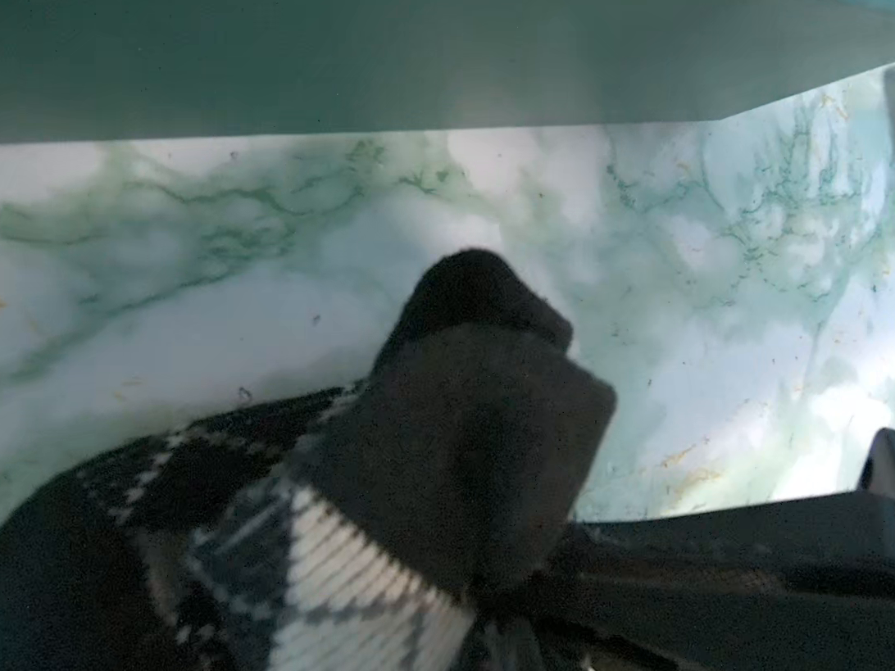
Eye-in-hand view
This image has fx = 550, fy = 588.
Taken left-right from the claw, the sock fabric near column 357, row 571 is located 0.016 m to the left.
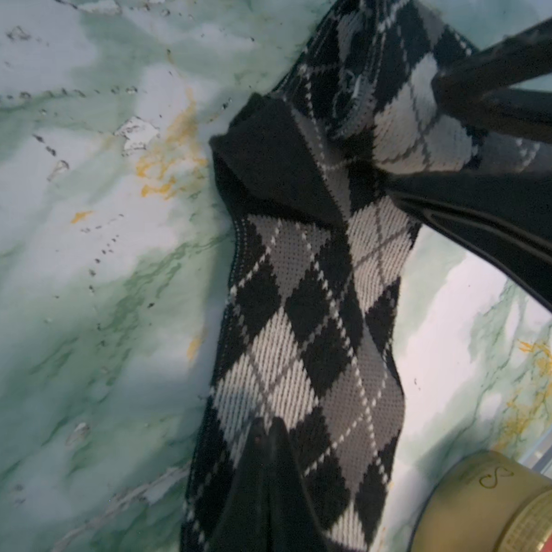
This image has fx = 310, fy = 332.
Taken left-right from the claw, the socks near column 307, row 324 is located 0.016 m to the right.
